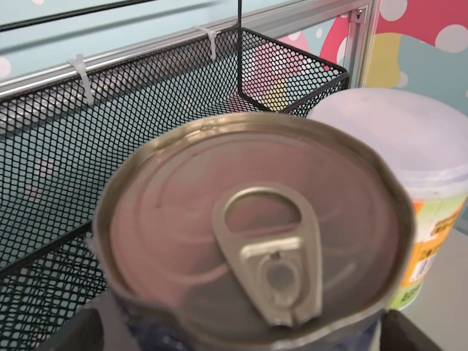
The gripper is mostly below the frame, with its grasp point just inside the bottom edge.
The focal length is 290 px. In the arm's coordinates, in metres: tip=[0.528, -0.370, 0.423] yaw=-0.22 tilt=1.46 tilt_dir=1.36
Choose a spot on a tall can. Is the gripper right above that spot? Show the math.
Tall can: at (253, 223)
Spot straight below the gripper: (235, 330)
Error right in the picture: about 0.007 m
Error up in the picture: about -0.006 m (measured in the arm's xy plane; from this camera angle, the point appears above the landing spot)
Picture right, in the arm's axes = (cos(yaw), sin(yaw)) = (cos(-0.22), sin(-0.22)) = (0.976, -0.218)
Picture up, in the arm's axes = (-sin(yaw), cos(yaw)) = (0.218, 0.976)
Move = error right * picture right + error up * picture up = 0.007 * (0.976, -0.218) + (-0.006) * (0.218, 0.976) = (0.006, -0.007) m
Target = tip + move = (0.528, -0.370) + (0.006, -0.007) = (0.534, -0.377) m
Distance to move = sqrt(0.006^2 + (-0.007)^2) = 0.009 m
Lined up (within 0.02 m)? 0.009 < 0.02, so yes
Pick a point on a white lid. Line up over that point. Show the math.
White lid: at (427, 140)
Spot straight below the gripper: (235, 330)
Error right in the picture: about 0.082 m
Error up in the picture: about 0.054 m
Picture right, in the arm's axes = (cos(yaw), sin(yaw)) = (cos(-0.22), sin(-0.22)) = (0.976, -0.218)
Picture up, in the arm's axes = (-sin(yaw), cos(yaw)) = (0.218, 0.976)
Move = error right * picture right + error up * picture up = 0.082 * (0.976, -0.218) + 0.054 * (0.218, 0.976) = (0.092, 0.035) m
Target = tip + move = (0.528, -0.370) + (0.092, 0.035) = (0.620, -0.335) m
Distance to move = sqrt(0.092^2 + 0.035^2) = 0.098 m
Lined up before moving (within 0.02 m)? 0.098 >= 0.02, so no
